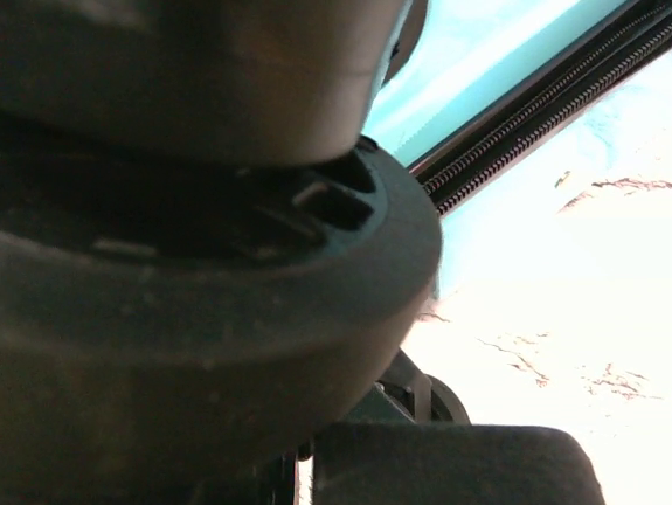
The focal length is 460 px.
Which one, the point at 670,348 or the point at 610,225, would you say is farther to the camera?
the point at 610,225

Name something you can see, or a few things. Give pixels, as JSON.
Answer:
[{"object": "zip", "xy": [545, 117]}]

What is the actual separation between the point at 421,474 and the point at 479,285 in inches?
9.21

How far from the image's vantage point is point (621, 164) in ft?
0.852

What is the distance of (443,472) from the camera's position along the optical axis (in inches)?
1.21

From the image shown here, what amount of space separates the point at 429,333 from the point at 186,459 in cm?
22.3

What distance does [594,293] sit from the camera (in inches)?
9.29

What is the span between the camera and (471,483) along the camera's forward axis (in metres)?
0.030

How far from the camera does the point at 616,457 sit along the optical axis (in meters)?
0.205

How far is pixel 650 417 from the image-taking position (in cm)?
20.8

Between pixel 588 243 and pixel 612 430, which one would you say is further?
pixel 588 243

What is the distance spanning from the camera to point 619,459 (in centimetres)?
20.5

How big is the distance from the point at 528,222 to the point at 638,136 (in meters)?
0.083

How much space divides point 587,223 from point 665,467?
123 millimetres

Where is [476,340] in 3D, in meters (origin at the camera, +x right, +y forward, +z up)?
(0.074, 0.241, -0.047)

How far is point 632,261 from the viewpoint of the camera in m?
0.238

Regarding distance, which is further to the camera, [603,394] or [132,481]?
[603,394]

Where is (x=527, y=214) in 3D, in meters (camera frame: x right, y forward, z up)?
(0.110, 0.262, 0.022)
